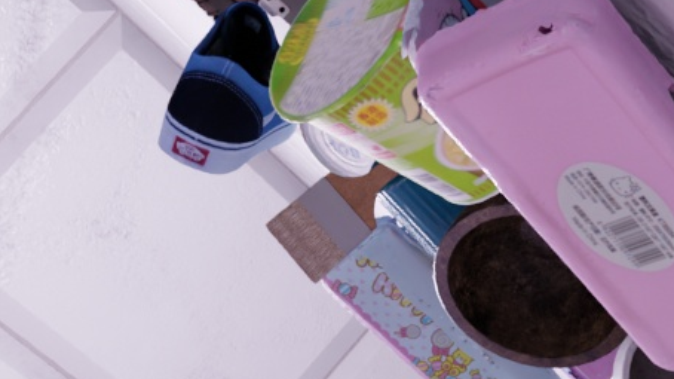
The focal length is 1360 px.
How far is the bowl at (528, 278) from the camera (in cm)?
82.1
